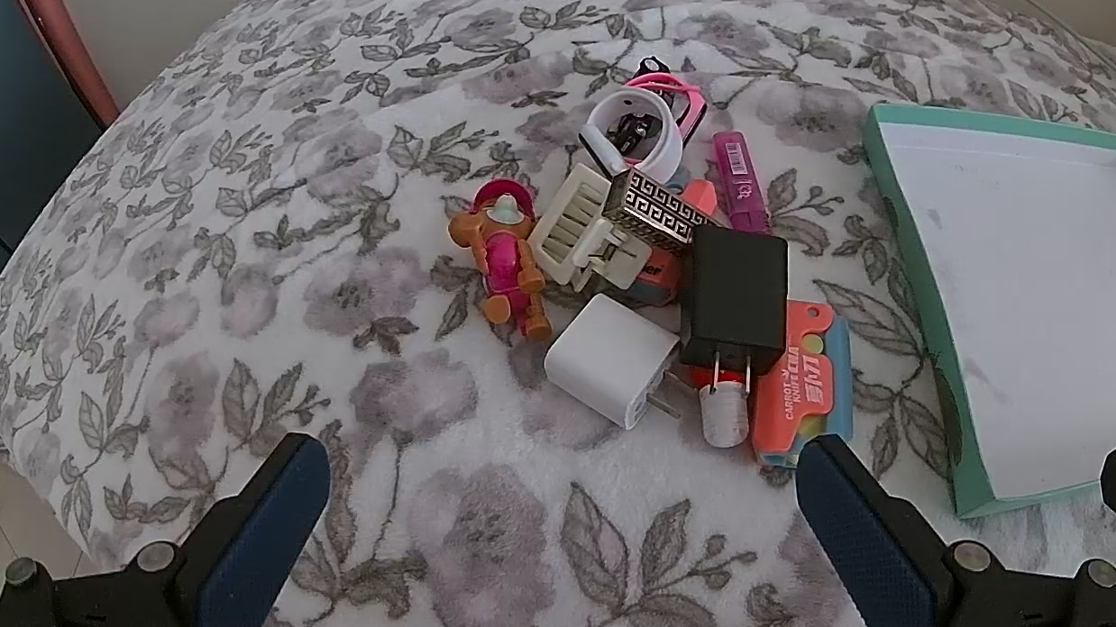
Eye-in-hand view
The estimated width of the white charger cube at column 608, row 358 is 1.7 inches.
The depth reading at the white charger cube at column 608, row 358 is 8.6 inches.
